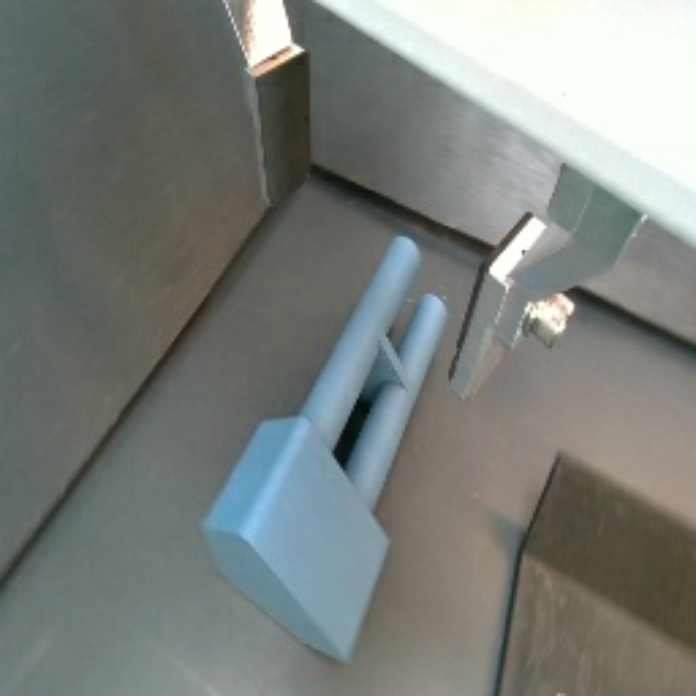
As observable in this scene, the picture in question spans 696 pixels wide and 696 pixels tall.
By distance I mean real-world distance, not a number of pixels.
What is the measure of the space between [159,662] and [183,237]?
0.17 m

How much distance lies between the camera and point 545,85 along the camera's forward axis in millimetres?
64

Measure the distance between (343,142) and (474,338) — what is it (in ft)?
0.74

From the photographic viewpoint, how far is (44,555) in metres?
0.20

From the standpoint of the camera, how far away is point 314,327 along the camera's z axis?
0.874 feet

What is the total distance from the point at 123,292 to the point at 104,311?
0.042 feet

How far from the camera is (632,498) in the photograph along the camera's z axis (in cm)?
18.6

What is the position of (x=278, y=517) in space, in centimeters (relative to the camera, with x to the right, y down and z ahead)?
(-2.1, 4.4, 14.8)

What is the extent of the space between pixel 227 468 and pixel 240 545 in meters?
0.08

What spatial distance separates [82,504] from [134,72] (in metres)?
0.18

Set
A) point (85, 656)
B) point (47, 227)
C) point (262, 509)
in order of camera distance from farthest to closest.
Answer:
1. point (47, 227)
2. point (85, 656)
3. point (262, 509)

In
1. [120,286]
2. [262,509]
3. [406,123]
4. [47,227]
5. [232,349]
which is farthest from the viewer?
[406,123]

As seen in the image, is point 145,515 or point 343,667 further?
point 145,515

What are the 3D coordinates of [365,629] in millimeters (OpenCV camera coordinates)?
(12, 94, 191)

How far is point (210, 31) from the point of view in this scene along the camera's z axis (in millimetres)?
273

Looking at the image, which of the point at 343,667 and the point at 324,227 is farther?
the point at 324,227

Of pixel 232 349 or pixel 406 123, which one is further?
pixel 406 123

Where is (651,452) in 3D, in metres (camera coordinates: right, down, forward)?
(0.177, 0.044, 0.240)

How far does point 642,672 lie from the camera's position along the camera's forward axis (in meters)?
0.18

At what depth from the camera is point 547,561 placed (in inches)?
7.89

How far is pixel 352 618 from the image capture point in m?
0.17

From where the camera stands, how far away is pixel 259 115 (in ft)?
0.48

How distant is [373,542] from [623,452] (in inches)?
6.29
